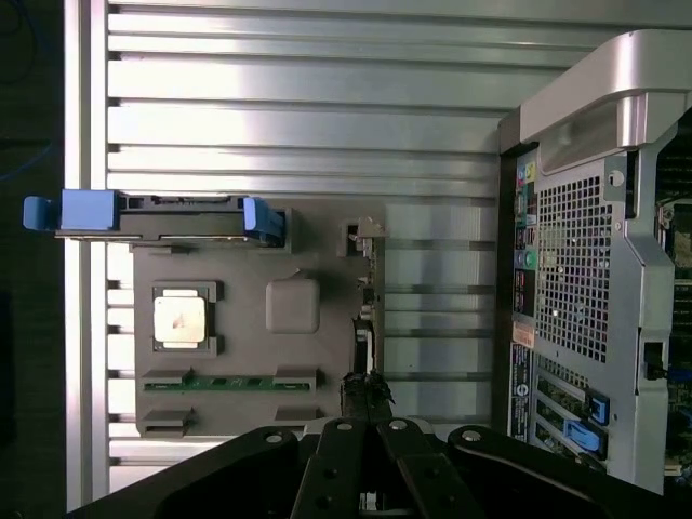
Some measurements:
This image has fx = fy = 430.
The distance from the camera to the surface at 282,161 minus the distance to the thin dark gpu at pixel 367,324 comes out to 6.9 cm.
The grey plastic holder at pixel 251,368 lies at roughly 37.4 cm from the camera.
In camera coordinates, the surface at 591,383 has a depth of 25.5 cm.
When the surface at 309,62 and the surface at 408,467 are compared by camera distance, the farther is the surface at 309,62.
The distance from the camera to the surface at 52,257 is 126.0 cm.
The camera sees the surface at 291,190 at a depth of 37.6 cm.
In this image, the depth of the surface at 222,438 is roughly 37.8 cm.
